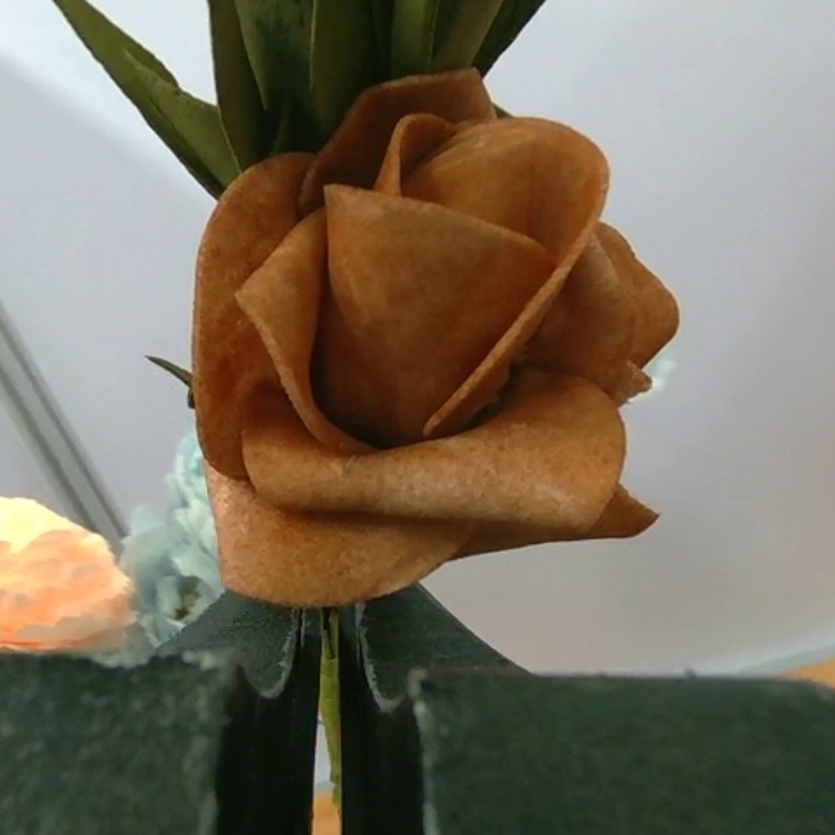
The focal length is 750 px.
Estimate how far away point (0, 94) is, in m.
0.588
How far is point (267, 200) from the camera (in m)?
0.080
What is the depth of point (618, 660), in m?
0.681
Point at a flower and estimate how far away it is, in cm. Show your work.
Pixel: (435, 320)
Opposite edges: (389, 82), (468, 554)
Apparent span = √((468 - 389)² + (554 - 82)²) = 479 px
True span ≈ 5.1 cm
Depth = focal length · true span / apparent span = 750 · 5.1 / 479 = 8.0 cm
